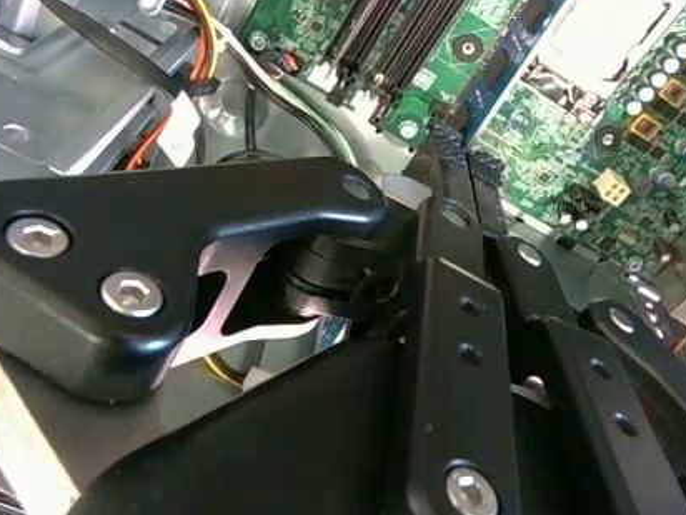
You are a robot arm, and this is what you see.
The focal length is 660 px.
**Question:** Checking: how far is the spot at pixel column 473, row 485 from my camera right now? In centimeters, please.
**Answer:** 6.5

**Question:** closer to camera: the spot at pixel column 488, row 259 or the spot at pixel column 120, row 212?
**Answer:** spot at pixel column 120, row 212

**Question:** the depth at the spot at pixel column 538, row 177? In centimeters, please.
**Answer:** 29.2

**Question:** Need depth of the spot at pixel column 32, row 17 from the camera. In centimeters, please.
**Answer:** 27.7

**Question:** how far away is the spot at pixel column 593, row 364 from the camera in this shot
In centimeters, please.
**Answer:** 9.3

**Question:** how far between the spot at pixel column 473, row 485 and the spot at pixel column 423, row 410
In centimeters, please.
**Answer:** 0.9

